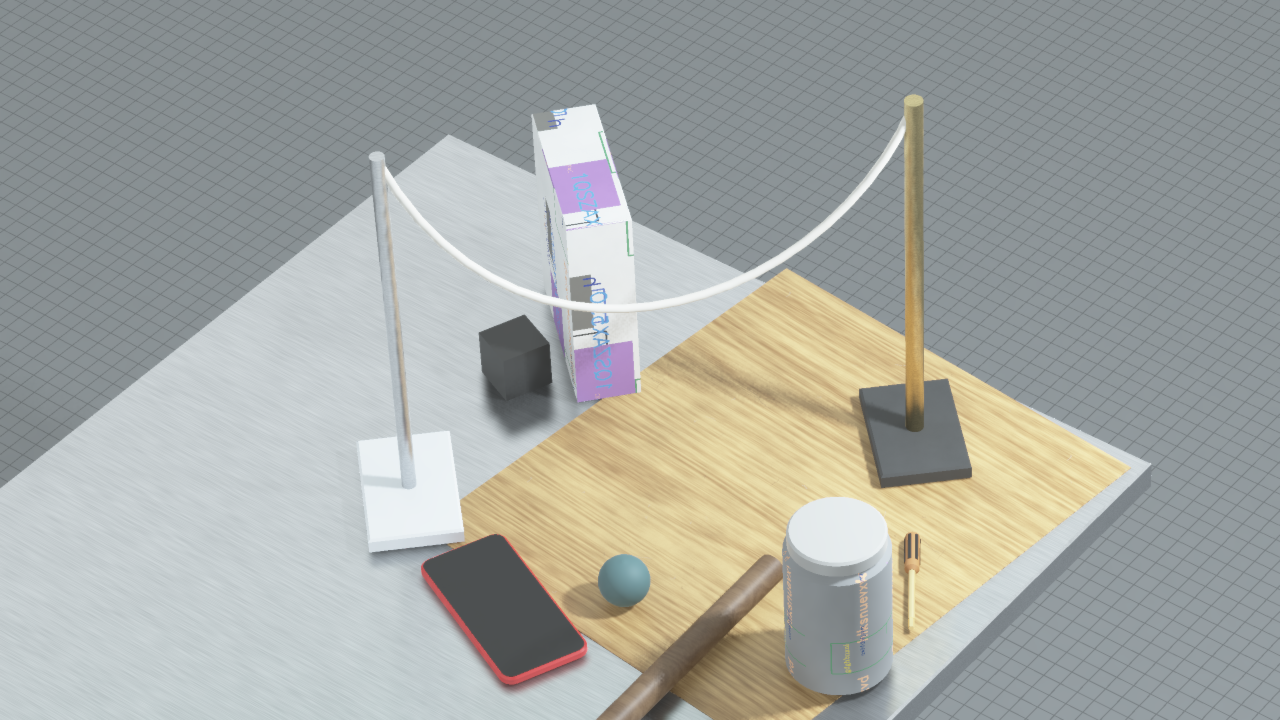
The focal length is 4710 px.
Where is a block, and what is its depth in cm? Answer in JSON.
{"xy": [515, 357], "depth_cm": 398.8}
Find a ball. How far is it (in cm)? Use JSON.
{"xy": [624, 580], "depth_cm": 378.6}
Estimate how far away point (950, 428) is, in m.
3.940
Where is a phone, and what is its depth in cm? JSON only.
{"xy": [504, 609], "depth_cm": 380.7}
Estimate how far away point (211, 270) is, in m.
5.217
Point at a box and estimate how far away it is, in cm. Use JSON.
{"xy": [586, 251], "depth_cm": 390.0}
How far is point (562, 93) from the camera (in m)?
5.432
